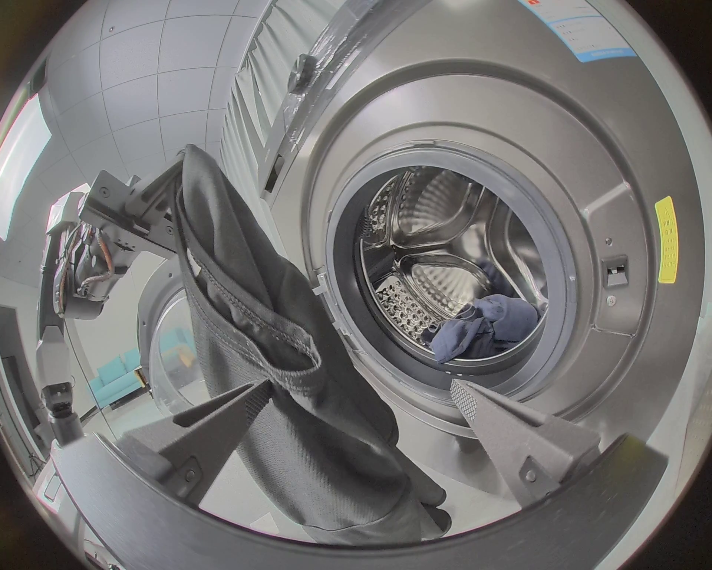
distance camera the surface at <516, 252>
326 mm

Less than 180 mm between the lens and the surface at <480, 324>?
no

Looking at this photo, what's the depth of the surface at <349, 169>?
213 mm

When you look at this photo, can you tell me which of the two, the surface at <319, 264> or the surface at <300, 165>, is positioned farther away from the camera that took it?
the surface at <319, 264>

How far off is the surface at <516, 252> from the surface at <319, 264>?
403 mm

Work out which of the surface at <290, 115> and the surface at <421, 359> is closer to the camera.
the surface at <290, 115>

